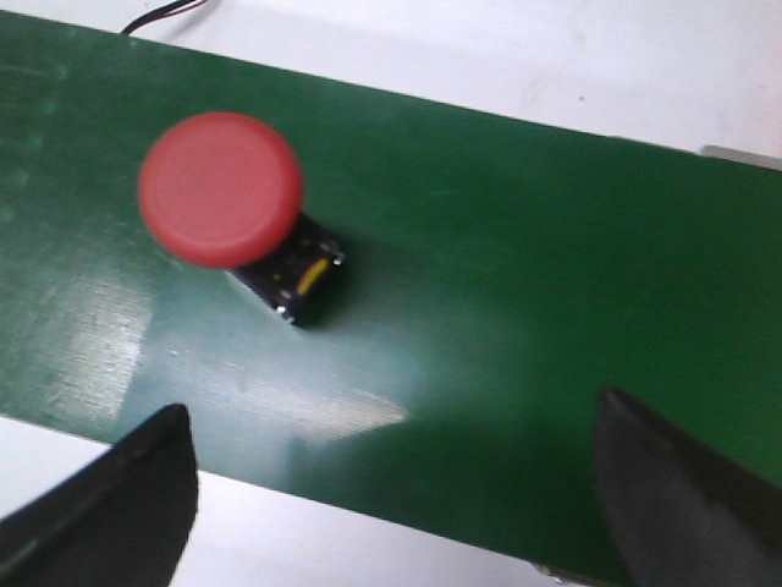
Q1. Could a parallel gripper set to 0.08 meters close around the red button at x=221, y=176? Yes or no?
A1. yes

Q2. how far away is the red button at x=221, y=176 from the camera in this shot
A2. 5.5 inches

